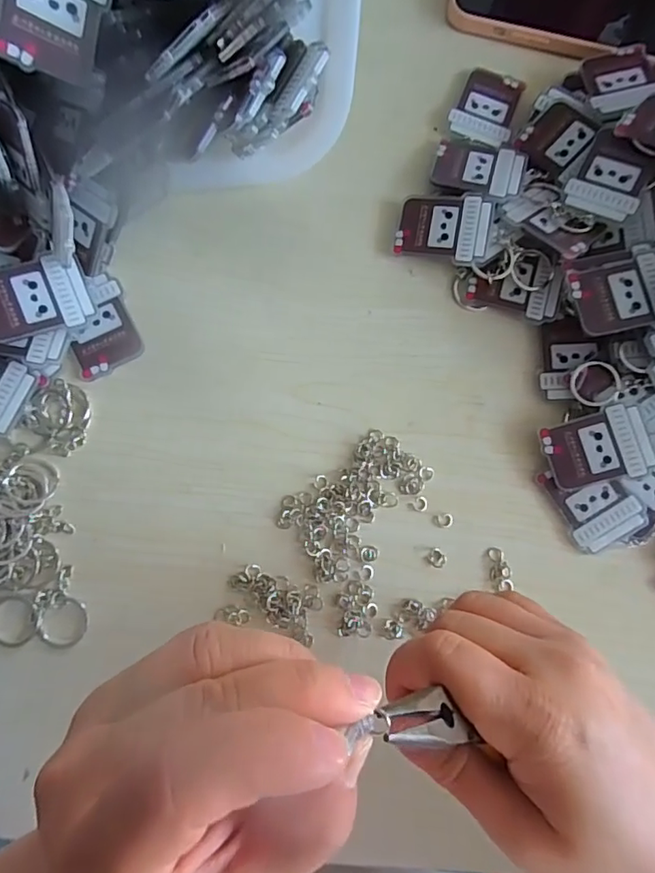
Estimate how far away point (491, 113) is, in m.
0.320
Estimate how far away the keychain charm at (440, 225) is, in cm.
30.2
